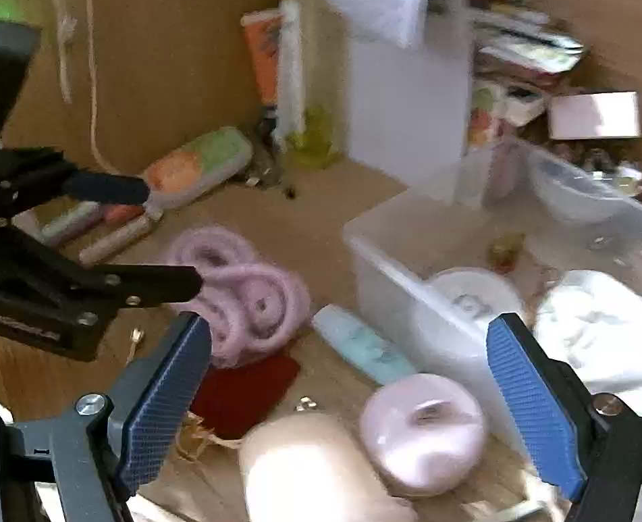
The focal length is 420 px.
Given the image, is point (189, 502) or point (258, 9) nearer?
point (189, 502)

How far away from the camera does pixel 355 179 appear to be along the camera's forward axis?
37.4 cm

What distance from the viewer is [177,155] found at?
1.199ft

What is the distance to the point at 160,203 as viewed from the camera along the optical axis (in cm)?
34.8

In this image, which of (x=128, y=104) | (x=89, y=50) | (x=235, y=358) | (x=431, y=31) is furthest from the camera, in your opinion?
(x=128, y=104)

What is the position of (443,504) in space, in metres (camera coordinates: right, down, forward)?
(0.059, 0.125, 0.179)

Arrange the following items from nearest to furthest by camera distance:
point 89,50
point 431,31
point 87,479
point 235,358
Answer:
1. point 87,479
2. point 235,358
3. point 431,31
4. point 89,50

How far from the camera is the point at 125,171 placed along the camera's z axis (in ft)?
1.184

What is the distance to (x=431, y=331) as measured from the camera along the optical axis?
0.629 ft

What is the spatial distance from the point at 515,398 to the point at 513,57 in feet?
0.784

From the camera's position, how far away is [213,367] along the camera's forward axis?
239 mm

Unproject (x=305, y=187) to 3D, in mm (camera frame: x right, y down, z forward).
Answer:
(-14, -66, 371)

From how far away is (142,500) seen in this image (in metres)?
0.173

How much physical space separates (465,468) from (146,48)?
0.382m

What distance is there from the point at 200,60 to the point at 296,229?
19.0 cm

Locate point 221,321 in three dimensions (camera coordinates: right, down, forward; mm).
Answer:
(-59, 36, 240)

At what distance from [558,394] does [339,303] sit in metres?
0.205

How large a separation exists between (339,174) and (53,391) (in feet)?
0.996

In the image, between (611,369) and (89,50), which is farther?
(89,50)

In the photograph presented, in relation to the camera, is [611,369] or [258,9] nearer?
[611,369]

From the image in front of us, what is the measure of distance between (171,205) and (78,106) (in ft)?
0.407

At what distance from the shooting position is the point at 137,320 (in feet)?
0.904

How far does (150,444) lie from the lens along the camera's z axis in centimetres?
7.7
